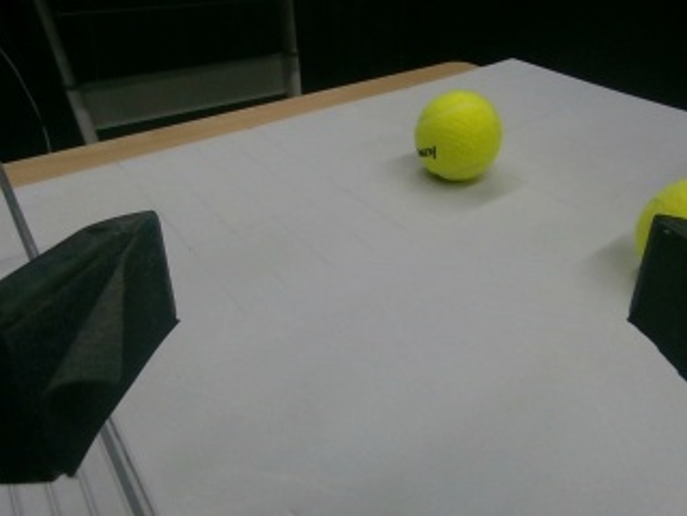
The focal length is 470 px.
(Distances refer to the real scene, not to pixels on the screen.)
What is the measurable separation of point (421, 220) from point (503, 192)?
0.254 feet

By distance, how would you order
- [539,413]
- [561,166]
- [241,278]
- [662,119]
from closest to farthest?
[539,413]
[241,278]
[561,166]
[662,119]

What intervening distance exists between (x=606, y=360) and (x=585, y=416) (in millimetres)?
38

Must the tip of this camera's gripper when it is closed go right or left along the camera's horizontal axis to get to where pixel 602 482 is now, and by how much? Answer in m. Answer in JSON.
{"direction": "right", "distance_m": 0.087}

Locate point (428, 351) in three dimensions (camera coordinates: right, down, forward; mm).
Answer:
(42, 46, 227)

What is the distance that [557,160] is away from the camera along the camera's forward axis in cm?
39.1

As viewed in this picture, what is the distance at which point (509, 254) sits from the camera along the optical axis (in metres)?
0.287

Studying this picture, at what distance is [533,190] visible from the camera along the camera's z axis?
34.9cm

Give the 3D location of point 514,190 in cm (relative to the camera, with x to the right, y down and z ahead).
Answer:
(13.2, -5.2, 35.0)

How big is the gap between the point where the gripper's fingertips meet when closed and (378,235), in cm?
20.1

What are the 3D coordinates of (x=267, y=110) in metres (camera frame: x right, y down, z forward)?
(-0.083, -0.163, 0.524)

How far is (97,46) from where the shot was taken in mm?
1379

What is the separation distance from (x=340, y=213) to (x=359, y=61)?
1.682 m

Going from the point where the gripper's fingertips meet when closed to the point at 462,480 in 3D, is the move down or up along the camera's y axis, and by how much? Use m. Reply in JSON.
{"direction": "down", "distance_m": 0.090}

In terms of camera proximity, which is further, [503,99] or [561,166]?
[503,99]

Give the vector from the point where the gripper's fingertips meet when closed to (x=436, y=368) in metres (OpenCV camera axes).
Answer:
(0.031, 0.057, 0.111)

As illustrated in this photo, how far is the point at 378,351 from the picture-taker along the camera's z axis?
0.229m

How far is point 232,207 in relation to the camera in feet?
1.111

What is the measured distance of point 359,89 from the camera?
22.64 inches

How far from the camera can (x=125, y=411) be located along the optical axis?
206 millimetres

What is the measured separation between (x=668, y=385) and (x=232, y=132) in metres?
0.424

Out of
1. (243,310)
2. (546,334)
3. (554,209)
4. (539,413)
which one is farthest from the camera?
(554,209)

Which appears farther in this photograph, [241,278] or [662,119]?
[662,119]

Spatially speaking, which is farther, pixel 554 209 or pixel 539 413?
pixel 554 209

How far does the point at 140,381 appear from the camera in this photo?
0.219 m

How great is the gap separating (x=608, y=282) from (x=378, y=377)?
0.153 metres

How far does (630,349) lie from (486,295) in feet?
0.251
